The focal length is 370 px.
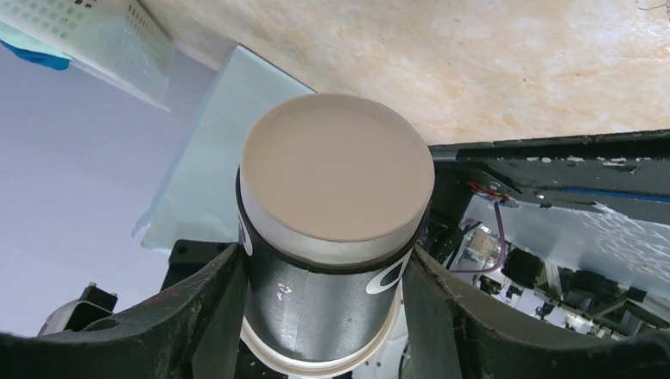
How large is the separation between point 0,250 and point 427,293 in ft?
2.791

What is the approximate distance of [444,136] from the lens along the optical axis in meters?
0.426

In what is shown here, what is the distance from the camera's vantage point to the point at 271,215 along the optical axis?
10.2 cm

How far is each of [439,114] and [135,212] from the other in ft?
2.025

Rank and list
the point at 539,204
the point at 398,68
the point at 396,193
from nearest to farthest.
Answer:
1. the point at 396,193
2. the point at 398,68
3. the point at 539,204

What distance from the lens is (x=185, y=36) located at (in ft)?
1.817

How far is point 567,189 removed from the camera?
1.232 ft

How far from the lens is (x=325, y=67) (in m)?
0.392

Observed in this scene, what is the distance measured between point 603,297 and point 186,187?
0.814 metres

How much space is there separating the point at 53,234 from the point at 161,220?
0.400m

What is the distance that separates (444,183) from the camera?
52.4 centimetres

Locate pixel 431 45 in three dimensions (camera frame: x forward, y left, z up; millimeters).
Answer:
(250, -65, 97)

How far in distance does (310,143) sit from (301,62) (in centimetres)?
32.2

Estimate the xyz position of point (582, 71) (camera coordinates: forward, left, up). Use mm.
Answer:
(200, -135, 64)

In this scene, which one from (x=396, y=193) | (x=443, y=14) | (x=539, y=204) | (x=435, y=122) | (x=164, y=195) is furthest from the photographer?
(x=539, y=204)

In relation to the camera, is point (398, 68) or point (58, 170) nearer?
point (398, 68)

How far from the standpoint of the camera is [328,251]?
0.105 m

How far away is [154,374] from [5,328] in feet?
2.850

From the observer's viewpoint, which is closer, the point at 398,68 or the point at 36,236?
the point at 398,68

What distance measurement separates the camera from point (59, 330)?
237 mm

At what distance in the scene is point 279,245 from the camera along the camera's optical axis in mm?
110

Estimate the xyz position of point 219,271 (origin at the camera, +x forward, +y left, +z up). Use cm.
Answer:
(10.5, 3.2, -2.3)

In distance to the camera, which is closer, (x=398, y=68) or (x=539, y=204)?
(x=398, y=68)
